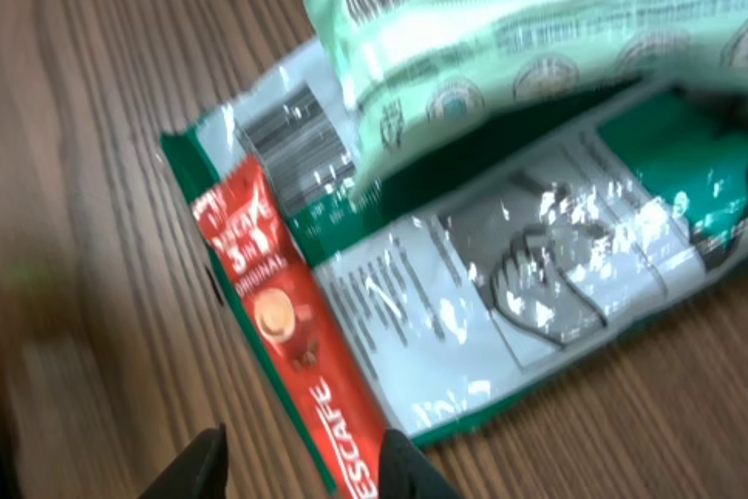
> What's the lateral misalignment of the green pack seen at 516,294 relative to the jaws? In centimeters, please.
right by 5.7
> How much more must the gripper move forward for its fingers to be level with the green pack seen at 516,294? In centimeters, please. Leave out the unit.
4.8
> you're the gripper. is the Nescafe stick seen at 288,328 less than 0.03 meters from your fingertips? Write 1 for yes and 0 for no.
0
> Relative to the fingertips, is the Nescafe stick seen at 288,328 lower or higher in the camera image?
higher
